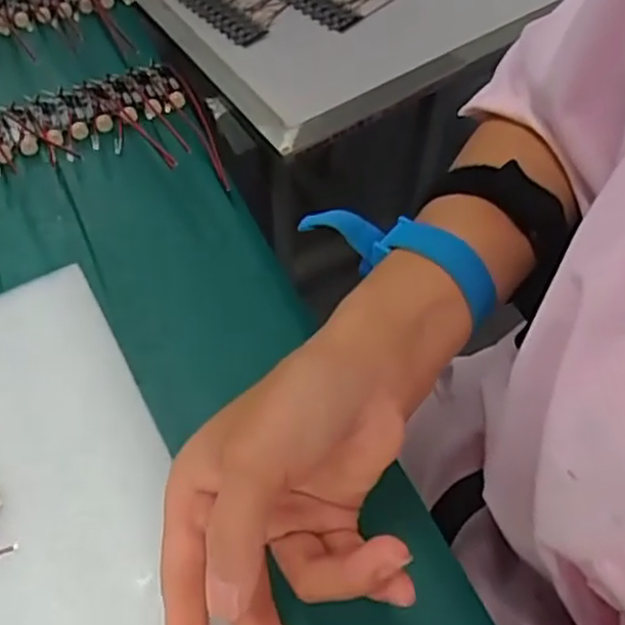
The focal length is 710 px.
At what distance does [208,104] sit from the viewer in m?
0.81

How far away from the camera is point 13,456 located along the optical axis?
11.57 inches

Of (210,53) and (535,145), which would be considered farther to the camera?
(210,53)

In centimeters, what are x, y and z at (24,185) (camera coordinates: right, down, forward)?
(-16.8, -7.3, 39.0)

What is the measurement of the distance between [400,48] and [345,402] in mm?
767

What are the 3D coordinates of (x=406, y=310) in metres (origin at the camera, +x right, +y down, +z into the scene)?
(0.034, -0.002, 0.268)

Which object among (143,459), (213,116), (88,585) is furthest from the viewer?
(213,116)

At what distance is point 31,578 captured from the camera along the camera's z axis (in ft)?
0.88

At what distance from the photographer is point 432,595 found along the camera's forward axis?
288 mm

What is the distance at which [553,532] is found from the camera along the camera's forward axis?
249mm

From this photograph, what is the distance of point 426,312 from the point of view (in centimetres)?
27.4

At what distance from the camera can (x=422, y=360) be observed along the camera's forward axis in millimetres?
267

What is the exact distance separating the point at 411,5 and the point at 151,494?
82.7cm

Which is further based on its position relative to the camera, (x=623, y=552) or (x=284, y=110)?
(x=284, y=110)

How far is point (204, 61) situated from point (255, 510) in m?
0.72

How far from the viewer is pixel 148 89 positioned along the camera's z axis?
428 millimetres

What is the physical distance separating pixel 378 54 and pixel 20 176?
619mm

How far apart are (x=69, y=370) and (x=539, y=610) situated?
0.24m

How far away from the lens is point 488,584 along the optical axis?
386 millimetres

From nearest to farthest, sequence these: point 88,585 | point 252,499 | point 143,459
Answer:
point 252,499 → point 88,585 → point 143,459

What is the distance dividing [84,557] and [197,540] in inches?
2.25

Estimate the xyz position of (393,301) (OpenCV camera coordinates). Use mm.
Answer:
(29, -5, 269)

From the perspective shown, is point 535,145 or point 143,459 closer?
point 143,459
